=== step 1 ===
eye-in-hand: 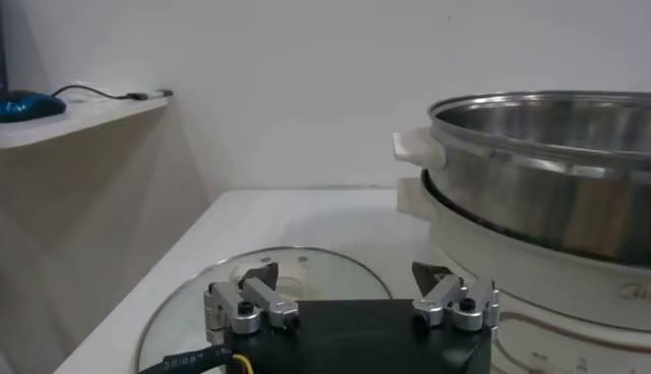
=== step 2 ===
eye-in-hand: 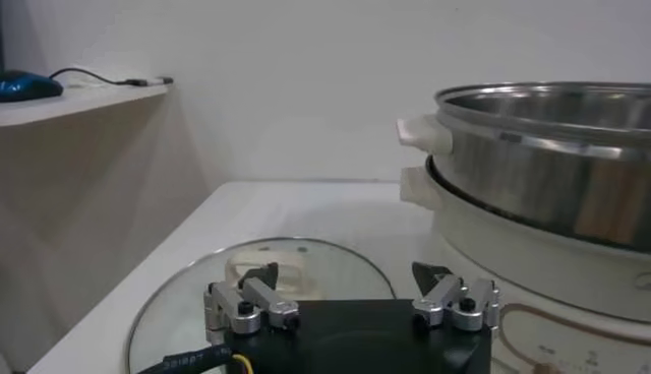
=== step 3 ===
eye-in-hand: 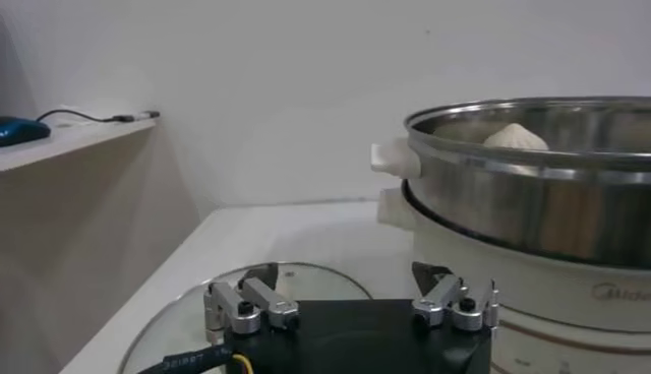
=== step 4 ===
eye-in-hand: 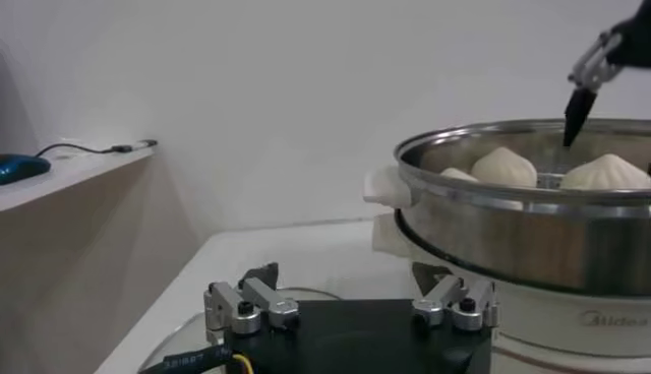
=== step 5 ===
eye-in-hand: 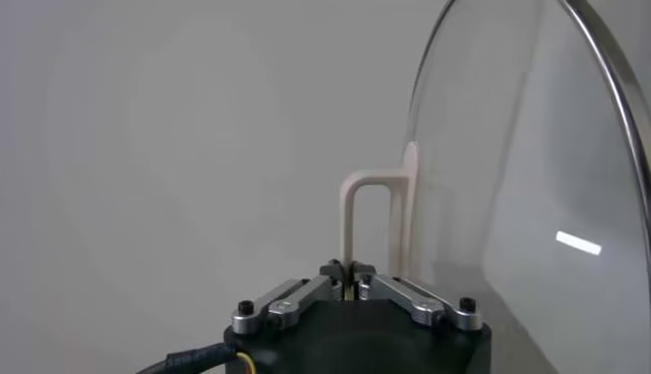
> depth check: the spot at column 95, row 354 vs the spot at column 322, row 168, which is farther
The spot at column 95, row 354
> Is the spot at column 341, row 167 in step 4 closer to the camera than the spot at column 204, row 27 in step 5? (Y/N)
N
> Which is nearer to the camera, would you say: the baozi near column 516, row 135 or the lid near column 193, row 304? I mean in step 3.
The baozi
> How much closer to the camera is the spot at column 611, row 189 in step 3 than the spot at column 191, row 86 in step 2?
49.2 cm
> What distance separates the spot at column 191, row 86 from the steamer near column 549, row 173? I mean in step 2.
66.8 cm
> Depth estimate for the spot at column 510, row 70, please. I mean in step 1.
60.9 cm
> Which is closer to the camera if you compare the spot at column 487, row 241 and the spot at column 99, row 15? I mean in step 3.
The spot at column 487, row 241
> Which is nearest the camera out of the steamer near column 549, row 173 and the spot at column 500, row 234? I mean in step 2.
The steamer near column 549, row 173
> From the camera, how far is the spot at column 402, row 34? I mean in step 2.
60.3 cm
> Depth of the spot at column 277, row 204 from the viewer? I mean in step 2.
63.8 cm
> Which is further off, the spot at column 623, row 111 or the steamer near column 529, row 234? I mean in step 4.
The spot at column 623, row 111
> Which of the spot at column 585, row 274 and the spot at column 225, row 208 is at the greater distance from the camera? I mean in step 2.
The spot at column 225, row 208
